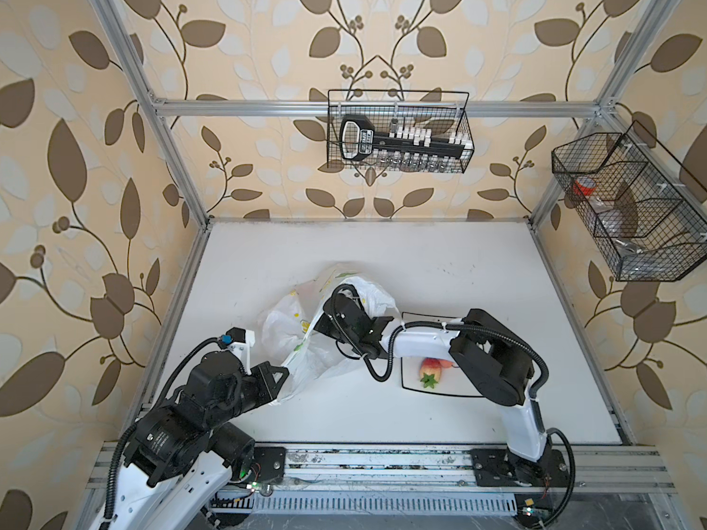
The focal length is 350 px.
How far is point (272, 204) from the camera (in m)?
1.217
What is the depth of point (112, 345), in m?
0.811
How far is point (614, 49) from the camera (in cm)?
83.8
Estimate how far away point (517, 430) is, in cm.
59.9
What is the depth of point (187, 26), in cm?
81.3
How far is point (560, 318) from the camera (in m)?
0.995
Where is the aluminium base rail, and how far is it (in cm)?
(310, 481), 73.7 cm
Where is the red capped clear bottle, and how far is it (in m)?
(586, 185), 0.892 m
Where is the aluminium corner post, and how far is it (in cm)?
(549, 199), 117.2 cm
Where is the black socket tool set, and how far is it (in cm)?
(359, 141), 86.3 cm
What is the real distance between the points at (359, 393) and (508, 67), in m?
0.888
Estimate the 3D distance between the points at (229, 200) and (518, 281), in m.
0.981
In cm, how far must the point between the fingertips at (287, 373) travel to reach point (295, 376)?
4.8
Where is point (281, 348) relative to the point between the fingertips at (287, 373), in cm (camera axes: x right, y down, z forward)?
-3.0, -2.6, 9.3
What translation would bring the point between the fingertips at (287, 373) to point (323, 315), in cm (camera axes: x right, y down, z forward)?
6.9, -10.9, 4.6
